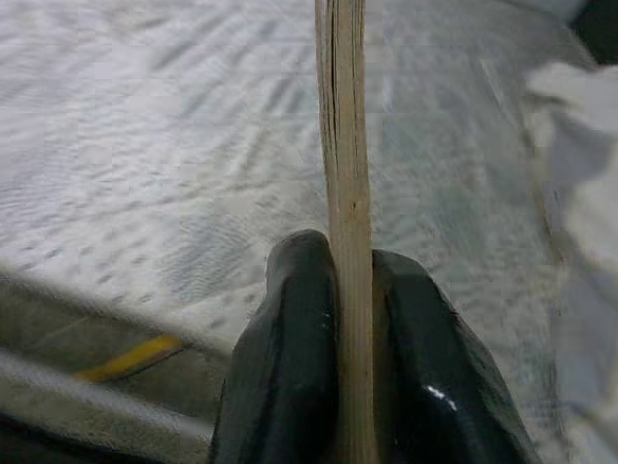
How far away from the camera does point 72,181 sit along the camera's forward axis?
14.39 inches

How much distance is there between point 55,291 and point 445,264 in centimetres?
33.4

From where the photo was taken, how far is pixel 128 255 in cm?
33.1

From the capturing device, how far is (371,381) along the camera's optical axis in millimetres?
72

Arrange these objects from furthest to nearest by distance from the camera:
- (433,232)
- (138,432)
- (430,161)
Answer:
(430,161) → (433,232) → (138,432)

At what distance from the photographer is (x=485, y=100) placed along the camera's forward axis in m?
0.728

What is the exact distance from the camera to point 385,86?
65.4 cm

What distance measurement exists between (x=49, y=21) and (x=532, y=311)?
645 millimetres

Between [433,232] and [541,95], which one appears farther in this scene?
[541,95]

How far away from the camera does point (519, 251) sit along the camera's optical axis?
473 millimetres

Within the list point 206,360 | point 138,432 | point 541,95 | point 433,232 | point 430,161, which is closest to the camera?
point 206,360

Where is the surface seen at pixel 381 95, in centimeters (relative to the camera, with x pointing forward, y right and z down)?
(62.8, 10.8, -20.1)

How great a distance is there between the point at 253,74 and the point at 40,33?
9.82 inches

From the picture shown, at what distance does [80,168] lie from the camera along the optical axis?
0.377m

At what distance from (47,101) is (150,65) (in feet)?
0.445

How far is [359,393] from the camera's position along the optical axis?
2.83 inches

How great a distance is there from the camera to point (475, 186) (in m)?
0.535

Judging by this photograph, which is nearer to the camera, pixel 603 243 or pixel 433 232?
pixel 603 243

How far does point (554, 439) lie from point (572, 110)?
41.4 centimetres

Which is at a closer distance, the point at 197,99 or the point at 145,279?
the point at 145,279

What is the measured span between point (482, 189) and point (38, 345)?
489 millimetres

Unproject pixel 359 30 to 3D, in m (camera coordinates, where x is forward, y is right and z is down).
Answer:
(0.085, 0.010, -0.040)

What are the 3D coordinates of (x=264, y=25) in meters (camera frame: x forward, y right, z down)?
(0.682, -0.071, -0.329)
